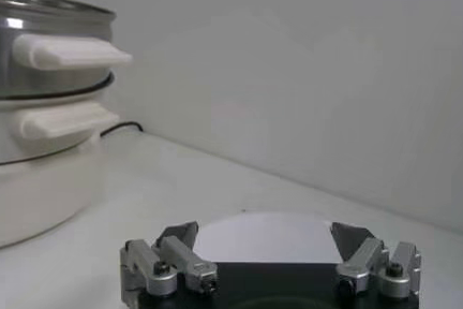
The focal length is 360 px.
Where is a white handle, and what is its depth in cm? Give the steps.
Position in the image: (44, 52)
Endpoints: (12, 50), (131, 57)
Size in the image = √((131 − 12)² + (57 − 50)²) = 119 px
Physical size ≈ 9.3 cm
Depth = focal length × physical size / size in the image = 360 × 9.3 / 119 = 28.1 cm
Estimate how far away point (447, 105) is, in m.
0.504
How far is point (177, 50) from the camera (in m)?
0.625
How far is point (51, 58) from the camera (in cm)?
26.0
